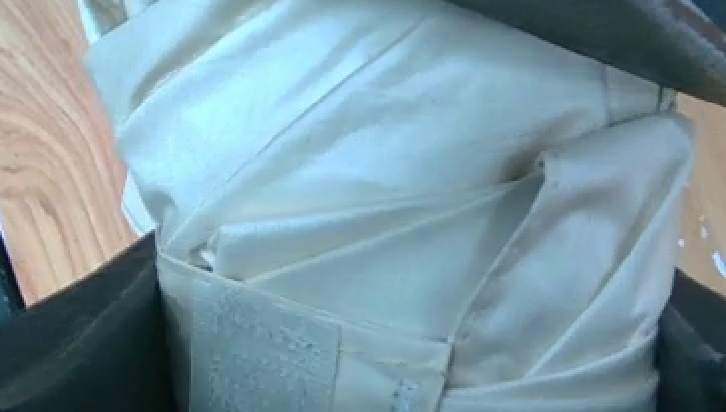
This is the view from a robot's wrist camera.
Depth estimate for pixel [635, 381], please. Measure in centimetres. 8.0 centimetres
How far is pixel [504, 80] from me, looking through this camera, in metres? 0.084 metres
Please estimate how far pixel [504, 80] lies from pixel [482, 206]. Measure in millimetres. 13 millimetres
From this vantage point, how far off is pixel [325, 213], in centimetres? 8.9 centimetres
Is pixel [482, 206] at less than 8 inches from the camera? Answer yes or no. Yes
